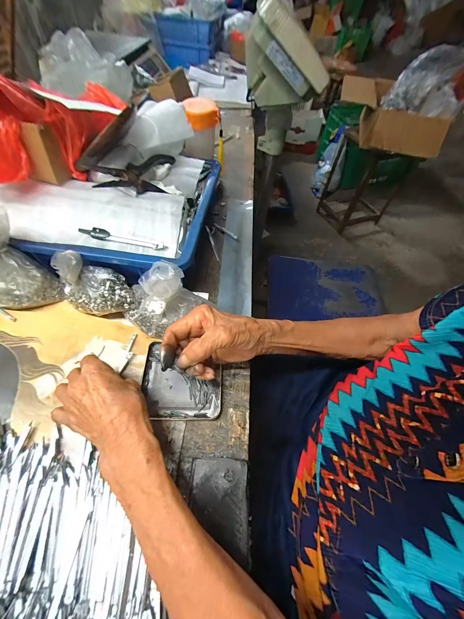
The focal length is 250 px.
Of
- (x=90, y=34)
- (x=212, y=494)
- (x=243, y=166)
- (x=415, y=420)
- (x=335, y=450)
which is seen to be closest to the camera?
(x=415, y=420)

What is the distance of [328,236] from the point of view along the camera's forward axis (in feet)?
4.904

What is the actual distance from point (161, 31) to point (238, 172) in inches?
49.26

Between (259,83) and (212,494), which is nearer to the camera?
(212,494)

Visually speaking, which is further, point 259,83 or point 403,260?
point 403,260

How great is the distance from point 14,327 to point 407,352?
496 millimetres

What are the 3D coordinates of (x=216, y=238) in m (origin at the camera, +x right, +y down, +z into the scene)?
(-0.028, -0.134, 0.475)

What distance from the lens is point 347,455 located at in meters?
0.258

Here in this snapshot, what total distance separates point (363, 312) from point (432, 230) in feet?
3.257

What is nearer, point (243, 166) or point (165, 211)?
point (165, 211)

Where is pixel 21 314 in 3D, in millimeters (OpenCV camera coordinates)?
(-300, 8, 361)

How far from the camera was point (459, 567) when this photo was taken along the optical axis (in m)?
0.158

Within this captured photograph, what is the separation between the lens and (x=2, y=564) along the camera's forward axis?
0.696 ft

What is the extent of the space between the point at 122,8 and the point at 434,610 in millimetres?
2034

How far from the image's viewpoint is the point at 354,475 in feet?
0.796

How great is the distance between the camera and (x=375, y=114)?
1028 millimetres

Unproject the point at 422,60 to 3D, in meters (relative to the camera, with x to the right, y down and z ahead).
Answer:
(0.817, -1.070, 1.086)

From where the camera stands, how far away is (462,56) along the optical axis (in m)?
1.077

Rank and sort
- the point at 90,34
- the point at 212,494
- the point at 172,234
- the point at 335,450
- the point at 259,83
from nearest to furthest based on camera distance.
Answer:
the point at 212,494, the point at 335,450, the point at 172,234, the point at 259,83, the point at 90,34

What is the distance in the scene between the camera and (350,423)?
10.65 inches

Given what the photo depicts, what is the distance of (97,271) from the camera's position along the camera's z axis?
1.129ft

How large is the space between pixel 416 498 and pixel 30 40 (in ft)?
6.724

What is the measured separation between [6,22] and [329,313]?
1779 mm
